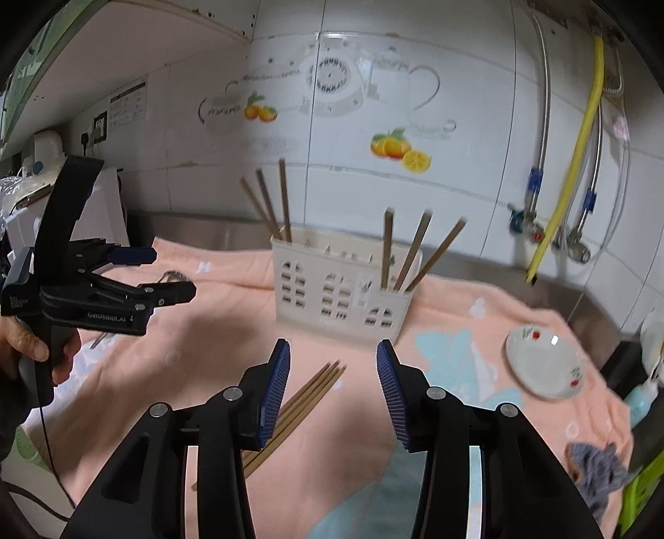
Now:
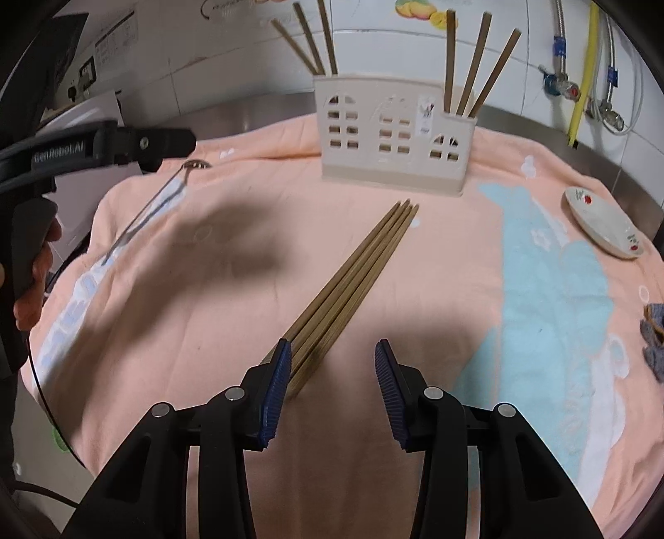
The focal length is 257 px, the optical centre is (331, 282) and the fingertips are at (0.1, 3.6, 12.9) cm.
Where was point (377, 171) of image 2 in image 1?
[319, 328]
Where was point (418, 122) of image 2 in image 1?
[355, 296]
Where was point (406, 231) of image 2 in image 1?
[326, 392]
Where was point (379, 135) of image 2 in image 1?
[322, 301]
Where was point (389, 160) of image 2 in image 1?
[328, 321]
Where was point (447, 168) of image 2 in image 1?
[380, 332]
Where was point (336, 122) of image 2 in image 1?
[287, 283]
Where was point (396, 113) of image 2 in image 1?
[337, 286]
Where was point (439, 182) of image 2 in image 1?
[372, 342]
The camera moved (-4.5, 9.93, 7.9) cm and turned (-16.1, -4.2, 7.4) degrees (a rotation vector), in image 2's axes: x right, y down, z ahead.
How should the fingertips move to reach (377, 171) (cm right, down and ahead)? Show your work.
Match in image 1: (319, 328)
Lens distortion: too large to triangulate
Estimated depth ≈ 29.3 cm
Right of the camera ≈ 5.7 cm
Down from the camera ≈ -13.8 cm
Offset = (right, down, depth) − fingertips = (5.7, -13.8, 29.3) − (0.1, 3.6, 12.9) = (5.6, -17.4, 16.4) cm
Between the fingers? no
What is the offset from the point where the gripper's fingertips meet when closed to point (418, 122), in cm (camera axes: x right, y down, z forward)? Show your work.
Match in image 1: (355, 296)
Lens distortion: too large to triangulate
Estimated depth ≈ 23.1 cm
Right of the camera ≈ 9.6 cm
Down from the camera ≈ -17.6 cm
Offset = (right, down, depth) − fingertips = (9.6, -17.6, 23.1) − (0.1, 3.6, 12.9) = (9.5, -21.2, 10.2) cm
Between the fingers? no
